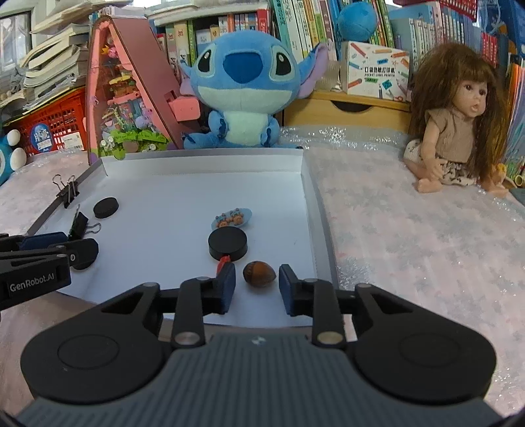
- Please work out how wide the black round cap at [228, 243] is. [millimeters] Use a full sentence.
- The estimated width of the black round cap at [228, 243] is 33 millimeters.
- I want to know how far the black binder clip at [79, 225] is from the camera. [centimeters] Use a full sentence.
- From the lens, the black binder clip at [79, 225] is about 21.9 centimeters away.
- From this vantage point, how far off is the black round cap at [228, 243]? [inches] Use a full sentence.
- The range from the camera to the black round cap at [228, 243] is 8.0 inches.
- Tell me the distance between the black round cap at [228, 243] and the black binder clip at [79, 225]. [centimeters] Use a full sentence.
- The distance from the black round cap at [228, 243] to the black binder clip at [79, 225] is 17.7 centimeters.
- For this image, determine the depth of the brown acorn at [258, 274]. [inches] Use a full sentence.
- The camera sees the brown acorn at [258, 274] at a depth of 6.8 inches.
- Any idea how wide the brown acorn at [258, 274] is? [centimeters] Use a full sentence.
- Side to side, the width of the brown acorn at [258, 274] is about 2.3 centimeters.
